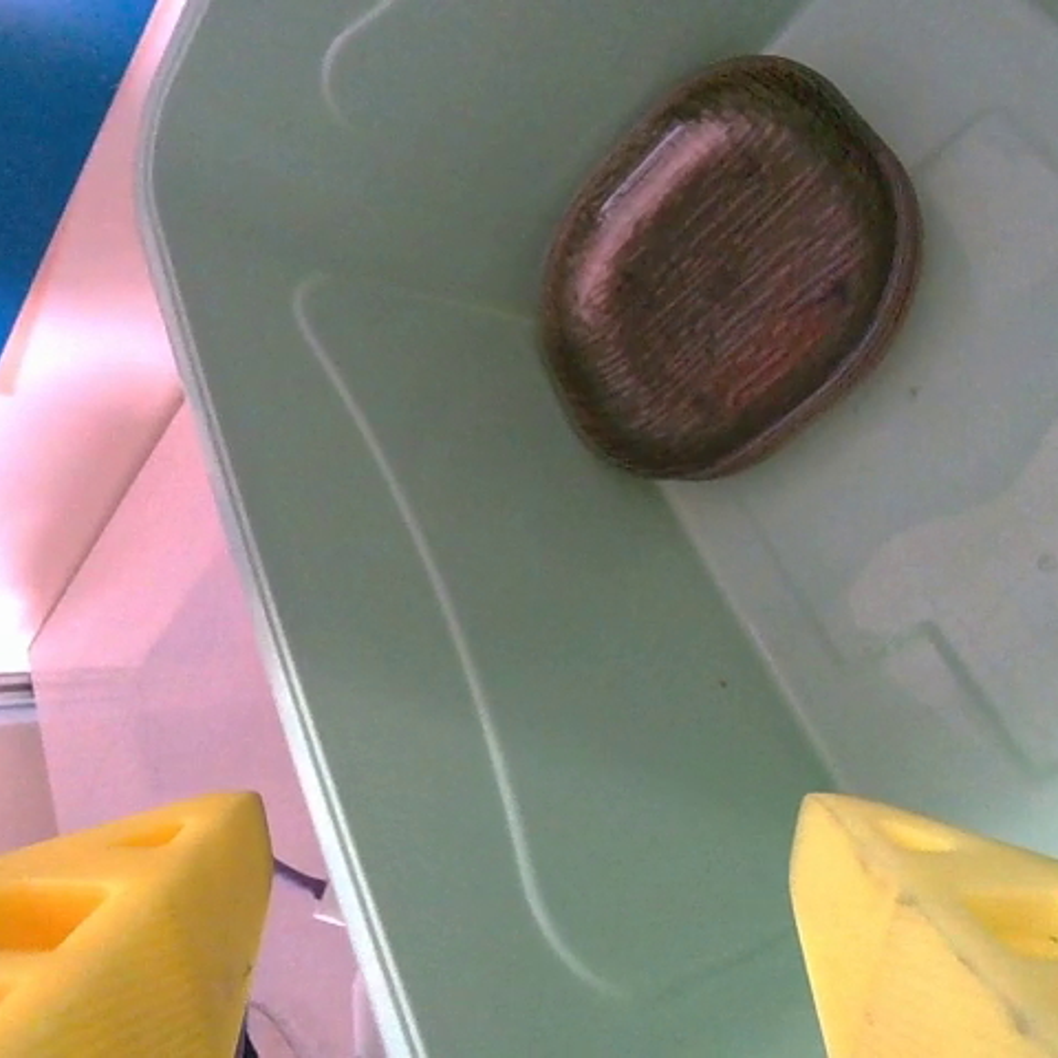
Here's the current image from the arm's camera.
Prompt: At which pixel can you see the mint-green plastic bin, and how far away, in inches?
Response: x=393, y=662, 9 in

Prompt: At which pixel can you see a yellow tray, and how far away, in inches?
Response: There isn't a yellow tray in this view.

